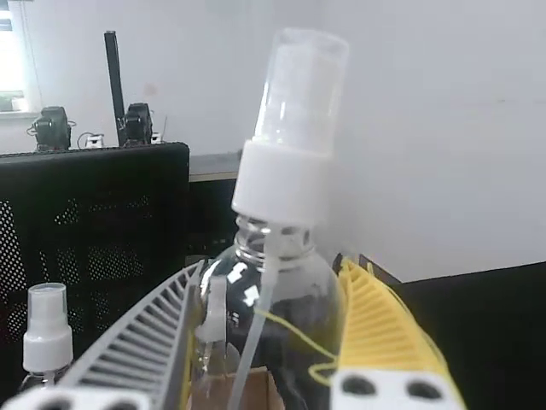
Question: depth of the white spray cap located at [48, 336]
a. 19.2cm b. 71.1cm c. 37.0cm
Answer: a

Question: What is the true length of the white spray cap located at [48, 336], not its size in pixels?
a. 1.5cm b. 2.5cm c. 0.9cm d. 4.3cm
Answer: d

